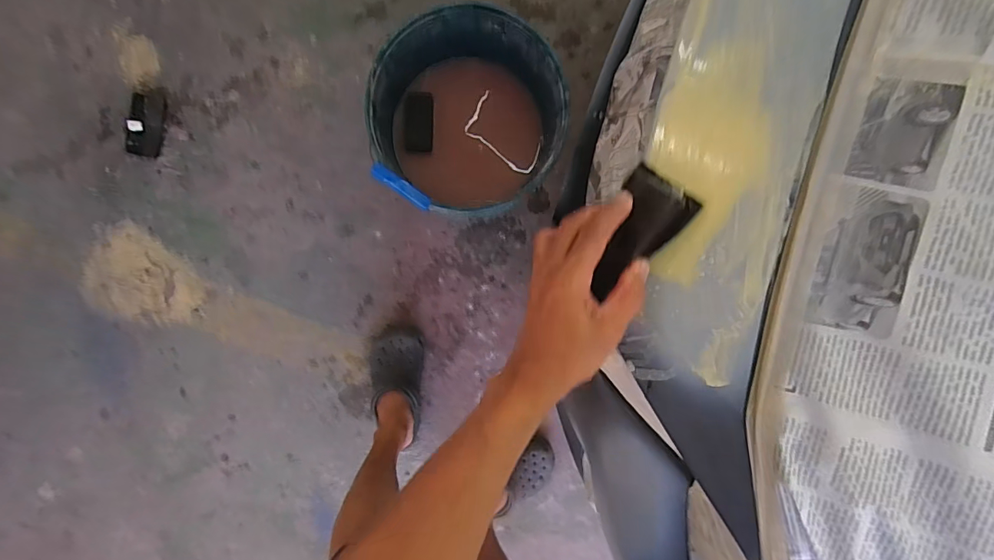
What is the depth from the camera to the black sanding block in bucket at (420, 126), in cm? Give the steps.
Edge pixels: (418, 91), (418, 153)
Real span across the view ≈ 11.2 cm
Span in pixels = 153 − 91 = 62 px
Focal length ≈ 460 px
Depth = focal length × real span / span in pixels = 460 × 11.2 / 62 = 83.1 cm
